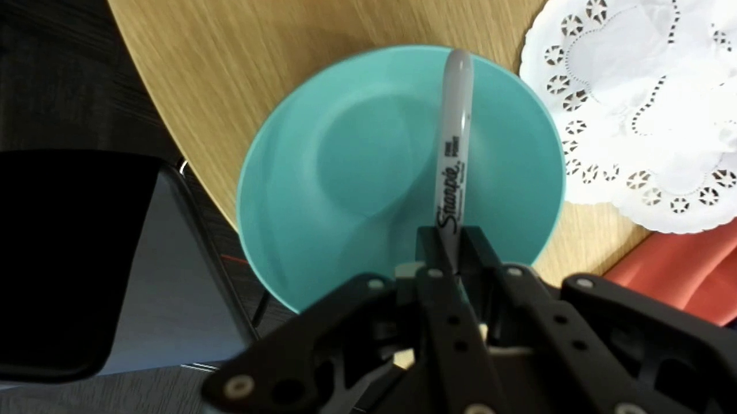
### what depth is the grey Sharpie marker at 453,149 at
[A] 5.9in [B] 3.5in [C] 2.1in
[A]

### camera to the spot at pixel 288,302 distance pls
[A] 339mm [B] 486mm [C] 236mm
[C]

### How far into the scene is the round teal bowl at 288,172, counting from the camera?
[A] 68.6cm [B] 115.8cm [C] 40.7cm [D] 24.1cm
[D]

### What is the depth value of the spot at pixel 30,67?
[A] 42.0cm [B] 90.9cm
[B]

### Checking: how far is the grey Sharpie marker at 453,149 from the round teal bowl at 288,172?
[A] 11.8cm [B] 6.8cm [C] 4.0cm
[A]

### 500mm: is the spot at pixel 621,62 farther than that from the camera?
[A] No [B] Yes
[A]

